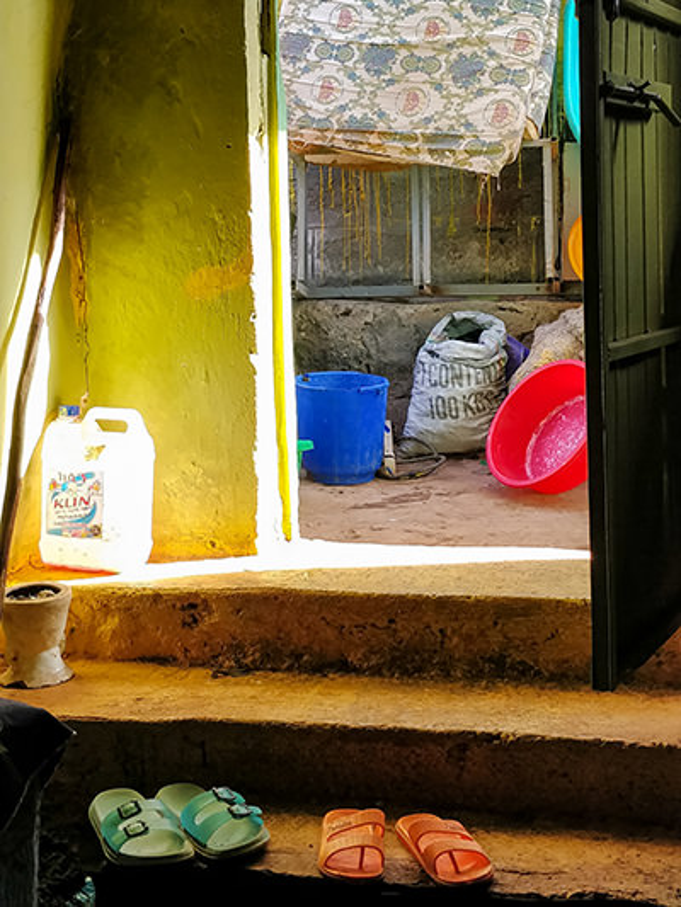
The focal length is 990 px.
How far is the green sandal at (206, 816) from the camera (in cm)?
247.3
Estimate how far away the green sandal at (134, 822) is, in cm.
243.6
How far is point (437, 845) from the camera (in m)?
2.369
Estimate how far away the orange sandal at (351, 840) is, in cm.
240.6
